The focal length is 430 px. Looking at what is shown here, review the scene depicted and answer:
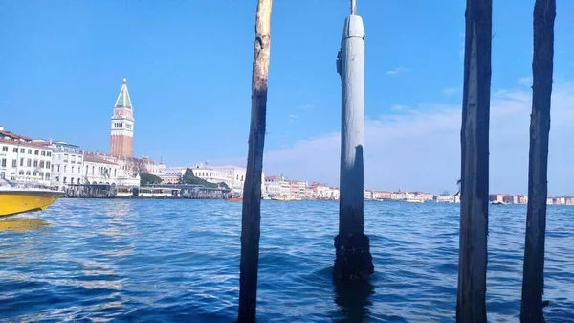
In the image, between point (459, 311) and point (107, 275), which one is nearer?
point (459, 311)

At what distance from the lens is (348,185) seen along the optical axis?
7.48 metres

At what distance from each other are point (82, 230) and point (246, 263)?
1441 centimetres

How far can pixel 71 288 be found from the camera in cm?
695

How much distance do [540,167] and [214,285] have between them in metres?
5.35

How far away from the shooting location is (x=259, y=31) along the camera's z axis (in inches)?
207

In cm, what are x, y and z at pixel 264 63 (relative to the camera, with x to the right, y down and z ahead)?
(-27, -119, 526)

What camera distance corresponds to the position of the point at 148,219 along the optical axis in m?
25.8

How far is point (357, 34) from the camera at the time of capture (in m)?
7.89

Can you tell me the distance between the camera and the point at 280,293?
710 cm

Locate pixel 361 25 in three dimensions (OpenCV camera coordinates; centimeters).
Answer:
(137, -250, 796)

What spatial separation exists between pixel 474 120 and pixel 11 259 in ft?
32.6

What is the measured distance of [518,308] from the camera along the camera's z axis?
6203mm

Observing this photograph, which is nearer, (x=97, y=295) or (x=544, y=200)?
(x=544, y=200)

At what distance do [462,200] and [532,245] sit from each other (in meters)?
1.53

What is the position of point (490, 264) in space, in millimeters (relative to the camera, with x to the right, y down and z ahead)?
(4786, 2410, 10164)

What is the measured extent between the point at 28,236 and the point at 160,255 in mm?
6006

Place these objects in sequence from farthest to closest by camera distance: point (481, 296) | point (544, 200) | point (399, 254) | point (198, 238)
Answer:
point (198, 238) > point (399, 254) > point (544, 200) > point (481, 296)

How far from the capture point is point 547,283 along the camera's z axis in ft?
26.3

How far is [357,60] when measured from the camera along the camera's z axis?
310 inches

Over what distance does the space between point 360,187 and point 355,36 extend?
2.74 metres

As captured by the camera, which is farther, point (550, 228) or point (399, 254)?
point (550, 228)

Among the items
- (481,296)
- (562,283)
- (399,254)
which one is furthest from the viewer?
(399,254)
